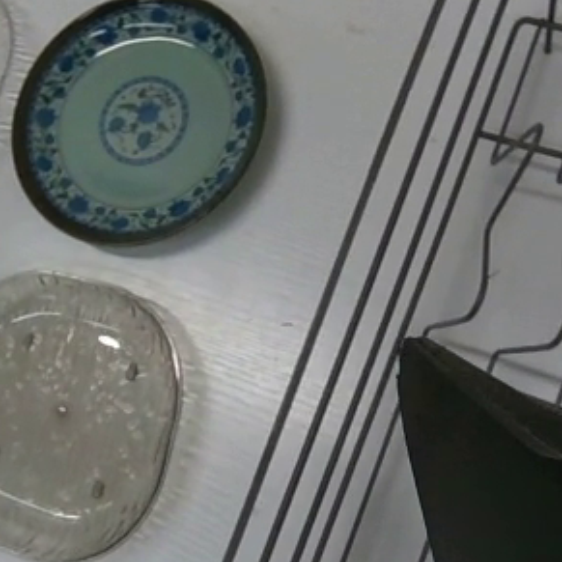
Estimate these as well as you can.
Suppose someone pokes the blue-patterned plate at column 141, row 105 so it slides right in the picture; does it go toward the centre or away from the centre of the frame? -> Toward the centre
If the camera turned toward the blue-patterned plate at column 141, row 105 and badly overshot, from which edge of the view would the blue-patterned plate at column 141, row 105 leave, right or left? -> Right
